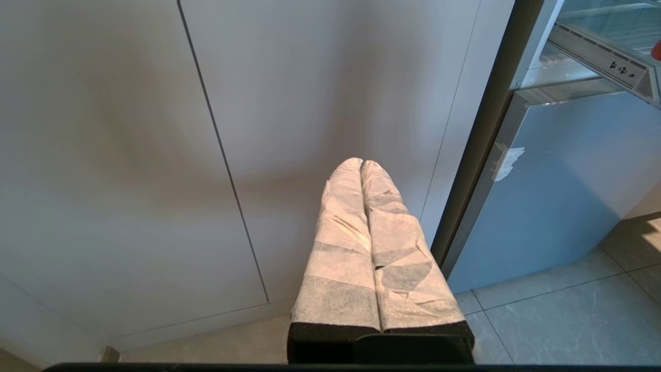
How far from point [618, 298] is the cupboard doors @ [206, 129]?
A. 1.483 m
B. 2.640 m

A.

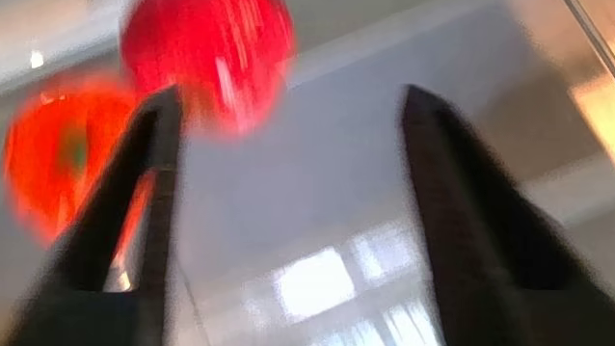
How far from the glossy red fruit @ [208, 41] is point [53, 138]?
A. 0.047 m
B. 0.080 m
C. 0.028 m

B.

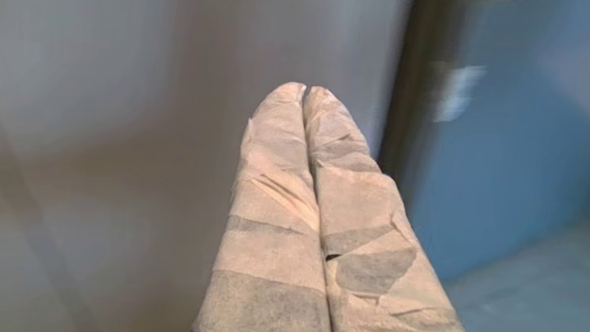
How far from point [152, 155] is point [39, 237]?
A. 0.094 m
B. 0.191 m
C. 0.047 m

B.

